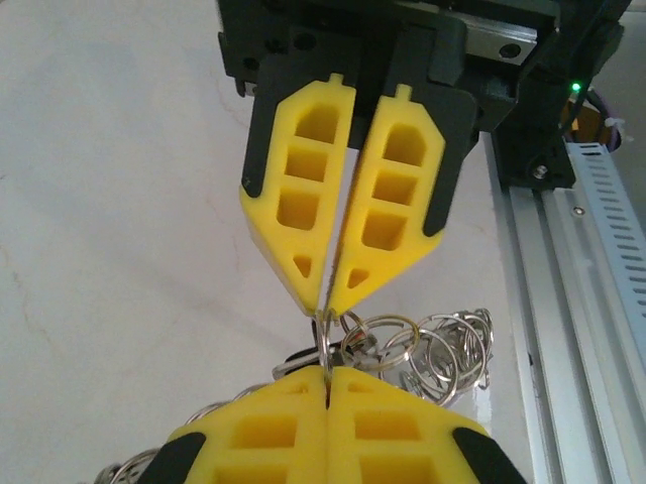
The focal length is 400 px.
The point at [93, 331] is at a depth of 0.293 m.
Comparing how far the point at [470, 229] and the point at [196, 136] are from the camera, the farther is the point at [196, 136].
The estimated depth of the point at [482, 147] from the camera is 0.413 m.
